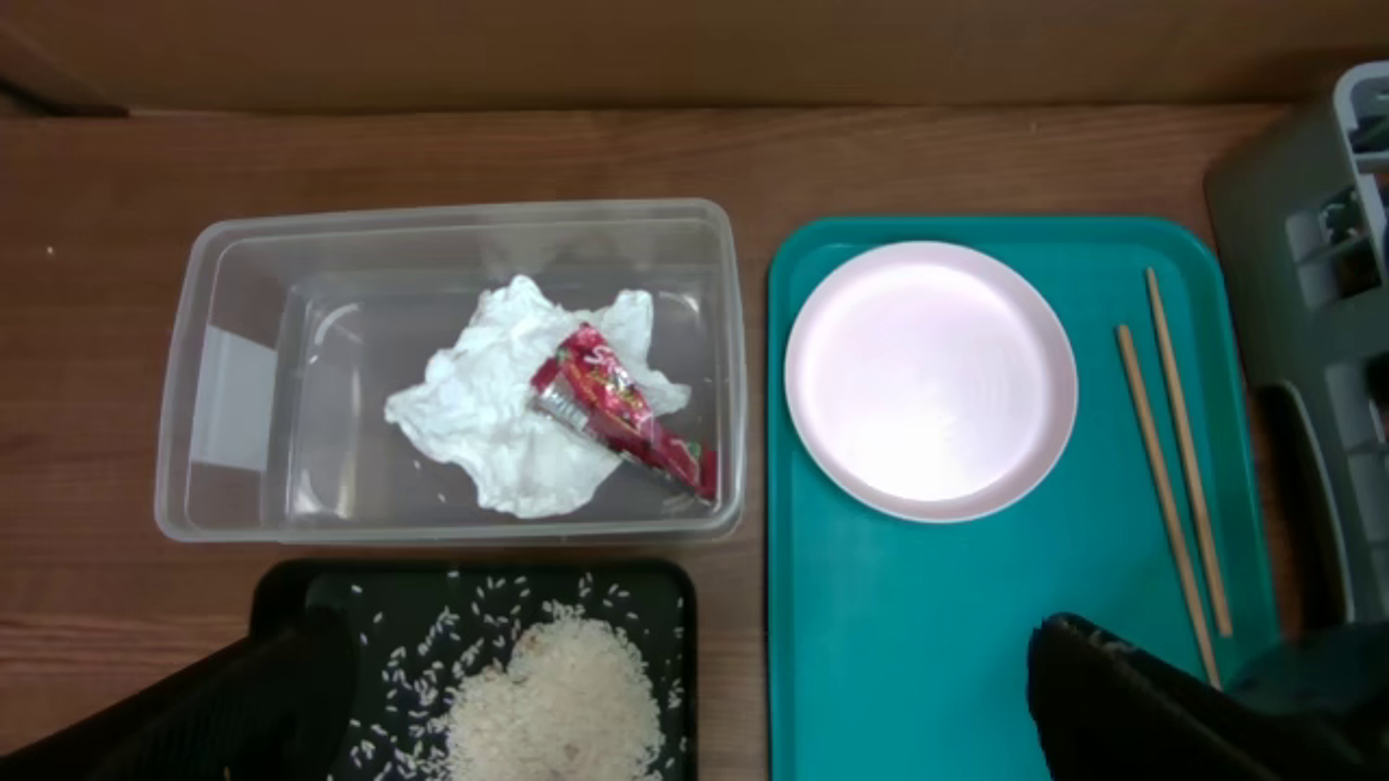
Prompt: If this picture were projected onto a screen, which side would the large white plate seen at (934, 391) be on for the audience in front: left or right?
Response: right

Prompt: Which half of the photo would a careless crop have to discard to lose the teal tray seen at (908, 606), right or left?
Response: right

